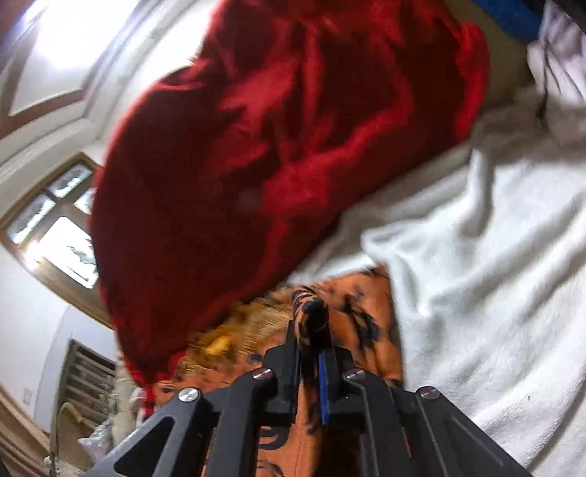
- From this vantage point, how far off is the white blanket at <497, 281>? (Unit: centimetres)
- 12.8 cm
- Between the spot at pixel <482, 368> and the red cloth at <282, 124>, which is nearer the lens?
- the spot at pixel <482, 368>
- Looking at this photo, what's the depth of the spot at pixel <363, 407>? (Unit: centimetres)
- 6.2 cm
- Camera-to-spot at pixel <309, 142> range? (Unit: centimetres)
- 26.0 cm
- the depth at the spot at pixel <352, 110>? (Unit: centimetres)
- 22.1 cm
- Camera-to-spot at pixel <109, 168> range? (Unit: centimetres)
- 41.1 cm
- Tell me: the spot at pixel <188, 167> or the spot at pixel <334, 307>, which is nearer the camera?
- the spot at pixel <334, 307>
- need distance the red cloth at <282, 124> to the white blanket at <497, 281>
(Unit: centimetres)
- 27.9 cm
